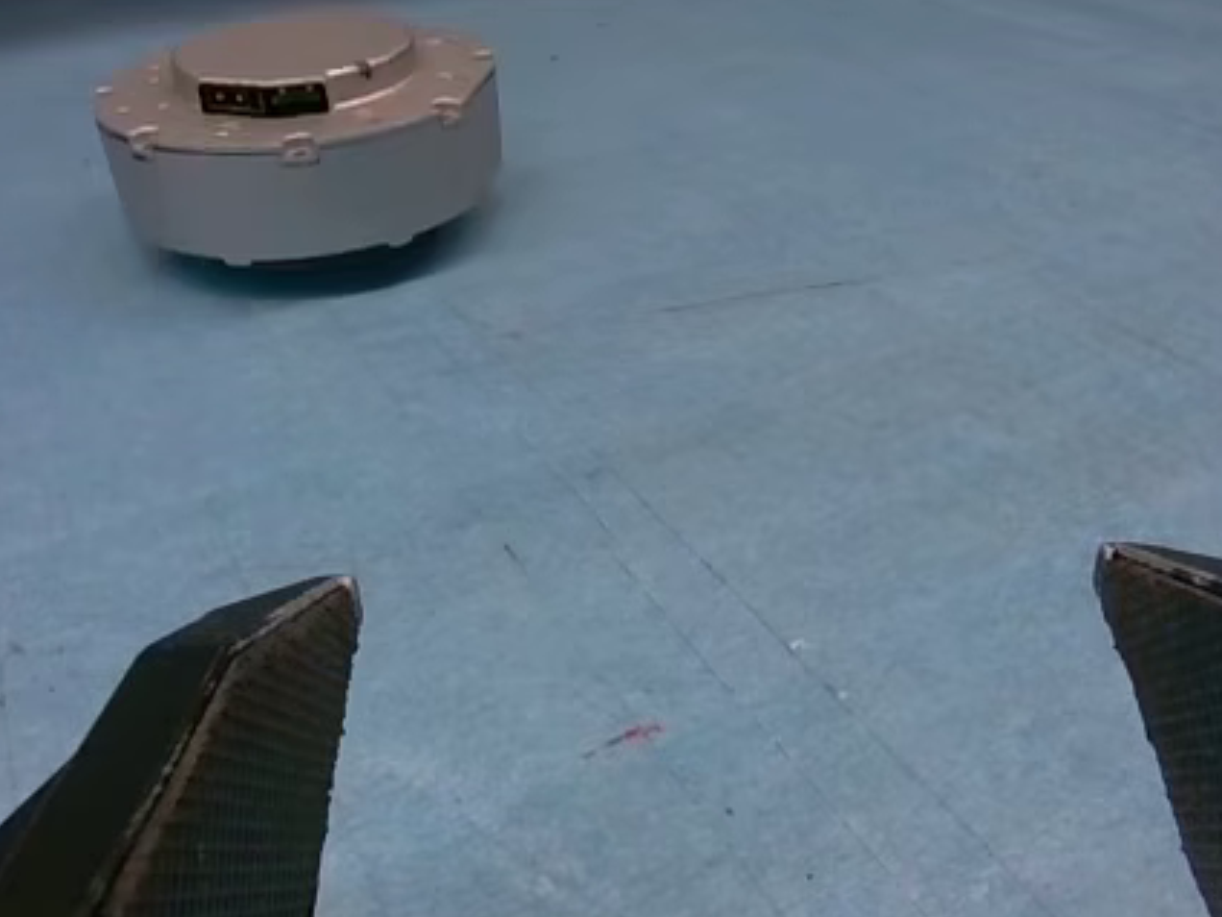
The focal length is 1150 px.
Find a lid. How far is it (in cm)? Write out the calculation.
Location: (295, 50)
Endpoints: (110, 172), (496, 101)
Size in pixels = sqrt((496 - 110)^2 + (172 - 101)^2) = 392 px
True size ≈ 9.0 cm
Distance = focal length * true size / size in pixels = 1150 * 9.0 / 392 = 26.4 cm
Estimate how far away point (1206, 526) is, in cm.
19.5
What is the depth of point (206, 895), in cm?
7.1
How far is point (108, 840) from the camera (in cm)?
6.4
